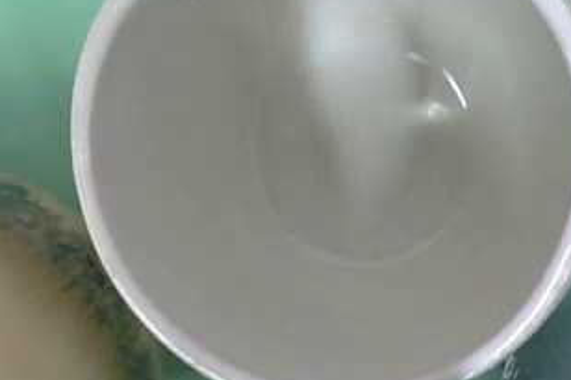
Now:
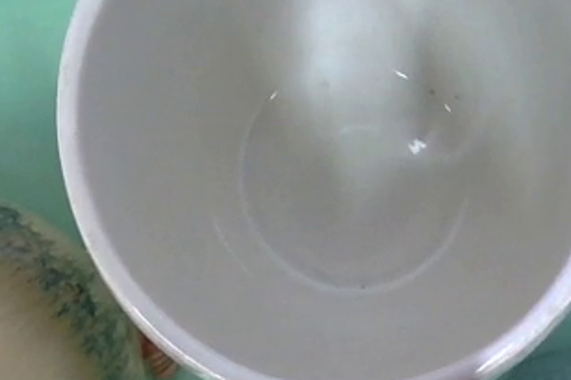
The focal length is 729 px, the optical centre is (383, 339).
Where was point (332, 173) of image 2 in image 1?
[332, 135]
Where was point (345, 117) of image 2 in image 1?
[343, 78]
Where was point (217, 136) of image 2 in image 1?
[215, 102]
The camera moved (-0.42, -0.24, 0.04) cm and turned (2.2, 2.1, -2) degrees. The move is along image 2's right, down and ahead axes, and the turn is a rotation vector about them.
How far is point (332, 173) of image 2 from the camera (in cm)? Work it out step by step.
In image 1: (332, 135)
Lens distortion: small
Without the rotation = (332, 135) rotated by (-2.2, -2.1, 2) degrees = (312, 162)
Parallax in x = 312 - 332 = -20 px
Pixels from centre = 312 - 383 = -71 px
Depth = (focal length * move right - pixels from centre * move ahead) / parallax = (729 * (-0.42) - (-71) * 0.04) / (-20) = (-306.18 - (-2.84)) / (-20) = -303.34 / (-20) = 15.2 cm
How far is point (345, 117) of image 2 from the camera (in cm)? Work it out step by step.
In image 1: (343, 78)
Lens distortion: small
Without the rotation = (343, 78) rotated by (-2.2, -2.1, 2) degrees = (325, 107)
Parallax in x = 325 - 345 = -20 px
Pixels from centre = 325 - 383 = -58 px
Depth = (focal length * move right - pixels from centre * move ahead) / parallax = (729 * (-0.42) - (-58) * 0.04) / (-20) = (-306.18 - (-2.32)) / (-20) = -303.86 / (-20) = 15.2 cm
